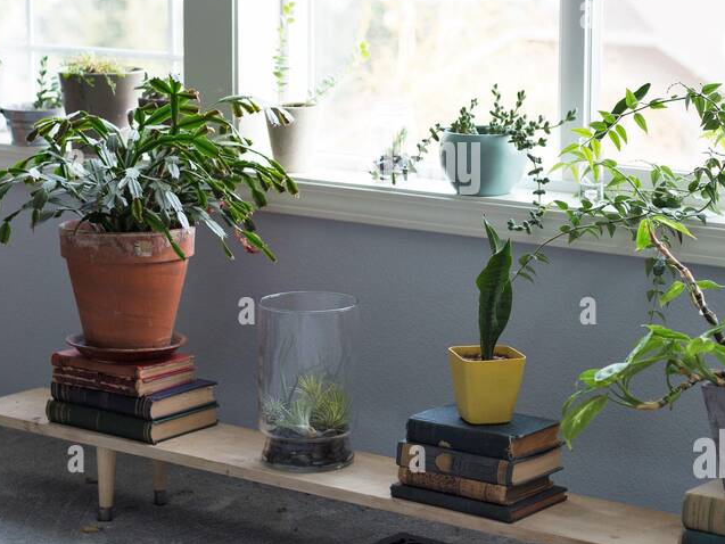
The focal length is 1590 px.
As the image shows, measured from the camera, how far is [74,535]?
11.9 ft

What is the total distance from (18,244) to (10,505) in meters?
0.93

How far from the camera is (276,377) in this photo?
342 cm

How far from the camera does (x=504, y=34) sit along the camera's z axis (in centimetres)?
367

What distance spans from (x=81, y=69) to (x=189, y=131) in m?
0.74

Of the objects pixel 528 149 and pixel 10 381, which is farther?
pixel 10 381

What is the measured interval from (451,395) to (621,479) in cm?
47

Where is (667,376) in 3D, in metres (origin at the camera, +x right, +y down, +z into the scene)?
(0.57, 0.19, 2.97)

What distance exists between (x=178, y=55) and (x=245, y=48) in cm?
33

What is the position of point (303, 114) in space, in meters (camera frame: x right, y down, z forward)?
(-0.14, -0.38, 3.88)

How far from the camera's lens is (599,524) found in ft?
10.0

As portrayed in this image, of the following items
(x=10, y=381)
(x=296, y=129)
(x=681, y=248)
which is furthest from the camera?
(x=10, y=381)

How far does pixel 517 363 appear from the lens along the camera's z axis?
3.20 m

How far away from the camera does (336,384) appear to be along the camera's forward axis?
342 cm

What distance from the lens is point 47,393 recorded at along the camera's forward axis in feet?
13.2

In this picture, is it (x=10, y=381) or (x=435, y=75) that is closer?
(x=435, y=75)

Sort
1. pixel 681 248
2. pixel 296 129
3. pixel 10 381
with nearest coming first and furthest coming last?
pixel 681 248 → pixel 296 129 → pixel 10 381

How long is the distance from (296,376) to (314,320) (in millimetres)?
124

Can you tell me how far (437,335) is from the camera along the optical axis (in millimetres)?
3691

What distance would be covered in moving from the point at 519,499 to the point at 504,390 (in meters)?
0.22

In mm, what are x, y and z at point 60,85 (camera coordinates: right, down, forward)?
(-809, -500, 4294)

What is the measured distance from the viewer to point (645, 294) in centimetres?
334

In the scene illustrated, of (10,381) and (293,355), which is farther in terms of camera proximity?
(10,381)
